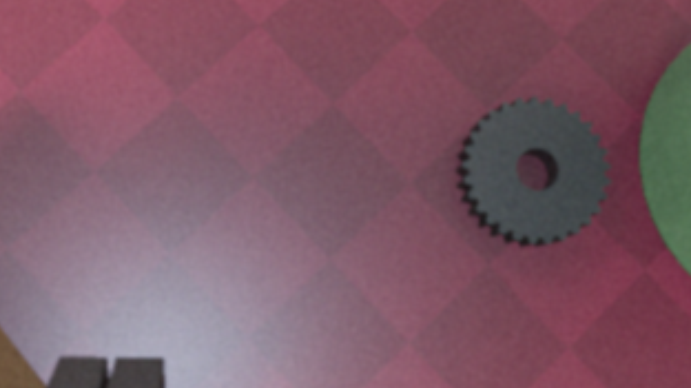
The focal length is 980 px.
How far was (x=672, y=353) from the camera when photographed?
0.208 metres

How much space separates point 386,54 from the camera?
0.691ft

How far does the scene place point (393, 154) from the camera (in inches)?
8.18

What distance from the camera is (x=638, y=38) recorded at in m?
0.217

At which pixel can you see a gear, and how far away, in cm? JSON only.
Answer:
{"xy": [561, 162], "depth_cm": 20.3}

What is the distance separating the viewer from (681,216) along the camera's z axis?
0.195 metres

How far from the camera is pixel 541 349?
206mm

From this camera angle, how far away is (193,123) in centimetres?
20.4

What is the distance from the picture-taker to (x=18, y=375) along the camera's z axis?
0.177 m
